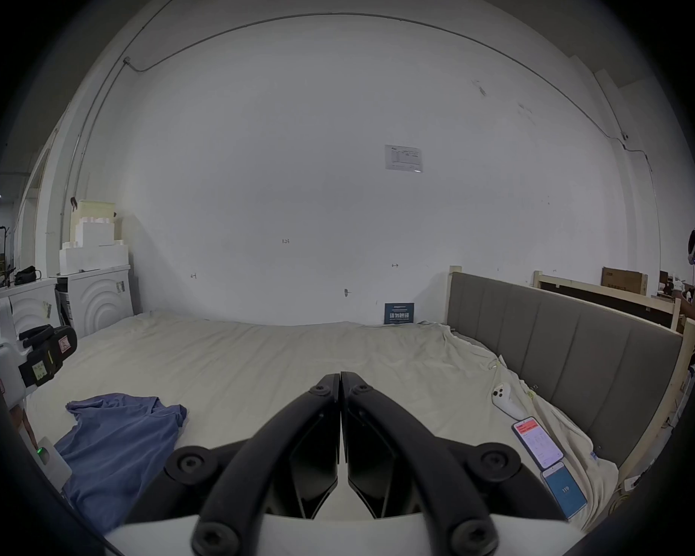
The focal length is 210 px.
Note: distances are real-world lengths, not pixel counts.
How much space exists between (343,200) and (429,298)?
752 millimetres

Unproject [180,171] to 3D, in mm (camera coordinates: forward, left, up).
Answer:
(1035, 1125, 726)

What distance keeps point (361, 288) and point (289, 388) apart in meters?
0.723

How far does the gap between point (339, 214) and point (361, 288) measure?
0.425m

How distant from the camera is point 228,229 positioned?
3.647ft

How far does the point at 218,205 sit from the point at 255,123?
0.573m

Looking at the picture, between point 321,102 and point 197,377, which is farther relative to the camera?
point 321,102

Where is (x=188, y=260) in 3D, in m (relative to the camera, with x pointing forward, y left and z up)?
(1.122, 1.014, 0.116)

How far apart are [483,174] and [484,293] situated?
89.0cm

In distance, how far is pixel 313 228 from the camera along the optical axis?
1.136 meters

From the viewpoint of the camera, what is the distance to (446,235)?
1167 millimetres

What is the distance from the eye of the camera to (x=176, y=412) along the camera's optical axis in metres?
0.334

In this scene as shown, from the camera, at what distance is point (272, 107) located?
101.7 cm

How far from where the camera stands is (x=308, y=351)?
81.1cm

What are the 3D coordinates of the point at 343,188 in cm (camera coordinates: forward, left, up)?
(111.6, 2.1, 49.7)

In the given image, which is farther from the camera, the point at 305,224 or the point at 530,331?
the point at 305,224

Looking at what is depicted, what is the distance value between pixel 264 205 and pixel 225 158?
44.5 centimetres

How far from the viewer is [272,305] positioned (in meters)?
1.173

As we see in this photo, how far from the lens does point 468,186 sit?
1.134 meters

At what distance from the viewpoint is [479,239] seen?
3.857 ft

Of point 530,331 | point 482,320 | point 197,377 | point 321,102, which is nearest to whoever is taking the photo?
point 530,331

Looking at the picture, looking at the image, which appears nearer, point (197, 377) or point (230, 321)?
point (197, 377)

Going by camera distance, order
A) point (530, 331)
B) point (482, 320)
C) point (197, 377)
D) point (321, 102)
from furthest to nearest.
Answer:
point (321, 102) > point (482, 320) > point (197, 377) > point (530, 331)
